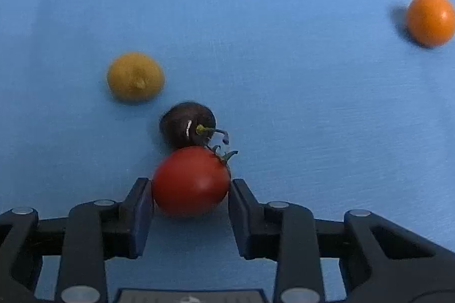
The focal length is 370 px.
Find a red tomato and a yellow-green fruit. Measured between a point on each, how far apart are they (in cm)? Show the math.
Red tomato: pixel (192, 179), depth ~ 14.0 cm
Yellow-green fruit: pixel (133, 75), depth ~ 18.3 cm
Gap in the image plane ~ 5.1 cm
Depth gap = 18.3 - 14.0 = 4.3 cm
Distance = sqrt(gap in the image plane**2 + depth gap**2) = sqrt(5.1**2 + 4.3**2) = 6.7 cm
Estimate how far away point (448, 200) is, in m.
0.167
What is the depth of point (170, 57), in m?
0.209
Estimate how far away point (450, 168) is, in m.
0.177
